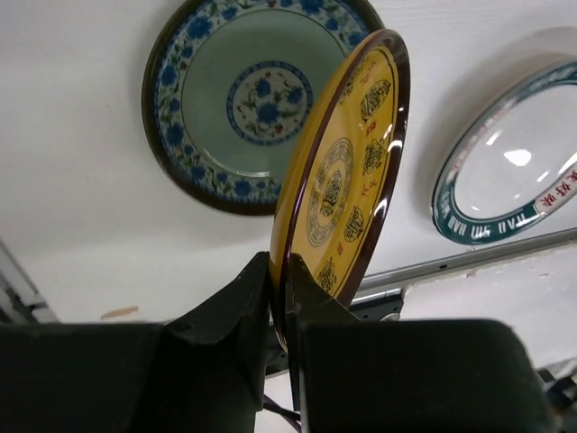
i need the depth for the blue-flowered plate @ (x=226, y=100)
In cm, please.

Approx. 21 centimeters

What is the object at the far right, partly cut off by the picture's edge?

It is a white dish with a dark green patterned rim.

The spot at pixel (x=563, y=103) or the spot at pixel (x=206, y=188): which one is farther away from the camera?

The spot at pixel (x=563, y=103)

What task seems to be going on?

Picking up and moving dishes

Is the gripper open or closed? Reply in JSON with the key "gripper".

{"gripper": "closed"}

